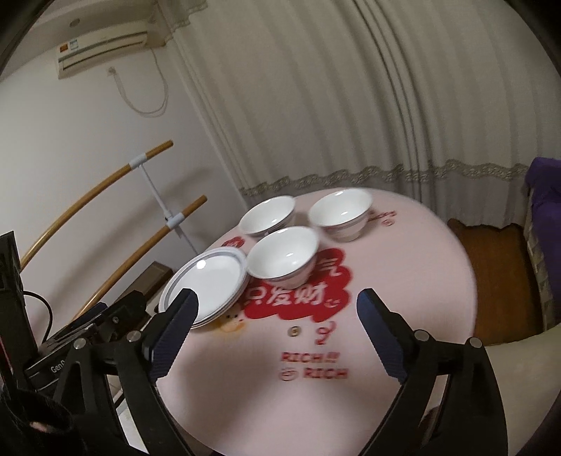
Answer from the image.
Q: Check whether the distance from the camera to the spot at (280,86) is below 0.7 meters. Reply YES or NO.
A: NO
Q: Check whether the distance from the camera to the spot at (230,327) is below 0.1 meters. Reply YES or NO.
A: NO
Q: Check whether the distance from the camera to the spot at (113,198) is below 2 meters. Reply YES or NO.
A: YES
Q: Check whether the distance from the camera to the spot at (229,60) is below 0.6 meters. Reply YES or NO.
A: NO
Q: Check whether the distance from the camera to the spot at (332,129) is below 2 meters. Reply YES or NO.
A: YES
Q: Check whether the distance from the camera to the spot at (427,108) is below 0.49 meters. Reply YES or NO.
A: NO
